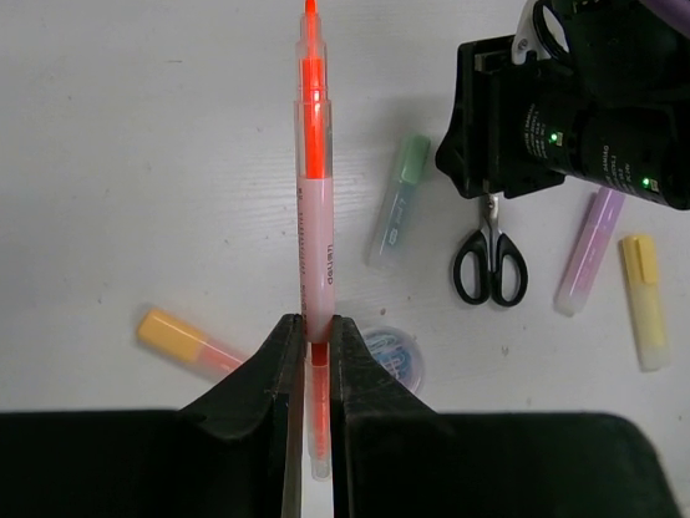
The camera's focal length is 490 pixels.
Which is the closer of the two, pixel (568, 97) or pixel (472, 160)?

Pixel (568, 97) sits closer.

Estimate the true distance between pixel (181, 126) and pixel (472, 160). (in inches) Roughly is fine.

Looks like 9 inches.

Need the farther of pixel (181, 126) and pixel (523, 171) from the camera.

Pixel (181, 126), it's more distant.

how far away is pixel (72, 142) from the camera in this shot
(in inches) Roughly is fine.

About 14 inches.

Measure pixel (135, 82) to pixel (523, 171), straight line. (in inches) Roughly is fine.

Approximately 11 inches.

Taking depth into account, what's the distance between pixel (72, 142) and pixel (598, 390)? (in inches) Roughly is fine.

Approximately 18 inches.

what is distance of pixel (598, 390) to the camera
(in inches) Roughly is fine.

It's roughly 16 inches from the lens.

